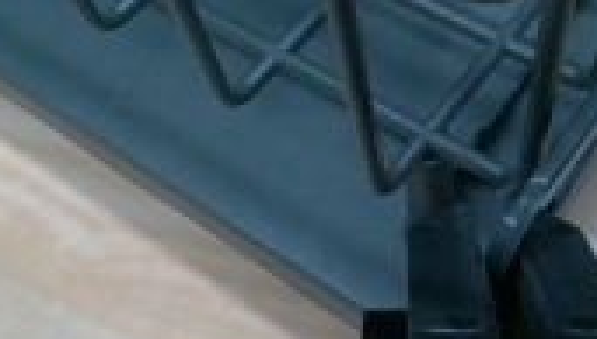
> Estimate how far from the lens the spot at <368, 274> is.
Maybe 0.127 m.
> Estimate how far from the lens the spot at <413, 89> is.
Maybe 0.151 m.
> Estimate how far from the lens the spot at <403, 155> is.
Maybe 0.132 m.
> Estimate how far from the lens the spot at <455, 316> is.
Maybe 0.077 m.
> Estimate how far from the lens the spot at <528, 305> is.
Maybe 0.083 m.
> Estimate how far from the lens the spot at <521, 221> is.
Maybe 0.094 m.
